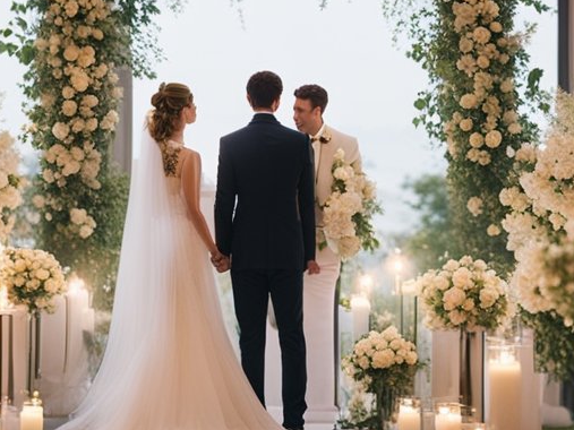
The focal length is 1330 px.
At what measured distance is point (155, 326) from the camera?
21.7ft

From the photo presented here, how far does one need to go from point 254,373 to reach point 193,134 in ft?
9.59

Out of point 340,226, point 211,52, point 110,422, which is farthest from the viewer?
point 211,52

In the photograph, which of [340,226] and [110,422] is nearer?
[110,422]

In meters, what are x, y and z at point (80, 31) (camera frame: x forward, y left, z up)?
(8.41, 1.31, 1.17)

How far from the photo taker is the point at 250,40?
9591 millimetres

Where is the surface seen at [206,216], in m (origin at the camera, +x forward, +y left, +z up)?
(8.39, 0.51, -0.01)

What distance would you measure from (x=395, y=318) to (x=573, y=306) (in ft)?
14.0

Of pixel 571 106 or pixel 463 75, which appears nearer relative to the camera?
pixel 571 106

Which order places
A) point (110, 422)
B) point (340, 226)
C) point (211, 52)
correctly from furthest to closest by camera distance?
1. point (211, 52)
2. point (340, 226)
3. point (110, 422)

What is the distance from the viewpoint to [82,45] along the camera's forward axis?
848 cm

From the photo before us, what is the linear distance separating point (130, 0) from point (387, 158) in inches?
84.6

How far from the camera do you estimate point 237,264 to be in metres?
6.94

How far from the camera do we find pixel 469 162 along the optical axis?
28.0 feet

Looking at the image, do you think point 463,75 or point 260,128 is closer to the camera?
point 260,128

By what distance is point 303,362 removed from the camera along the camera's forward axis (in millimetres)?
7015

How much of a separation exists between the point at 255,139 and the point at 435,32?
2.19 meters

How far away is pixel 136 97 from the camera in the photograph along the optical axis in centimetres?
956

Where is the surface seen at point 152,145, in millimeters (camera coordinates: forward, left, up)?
(6848, 696, 359)

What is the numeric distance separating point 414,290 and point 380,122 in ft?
9.59

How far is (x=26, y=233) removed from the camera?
29.0ft

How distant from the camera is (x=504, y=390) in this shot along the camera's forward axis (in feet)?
18.3

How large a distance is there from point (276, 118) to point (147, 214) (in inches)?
33.7
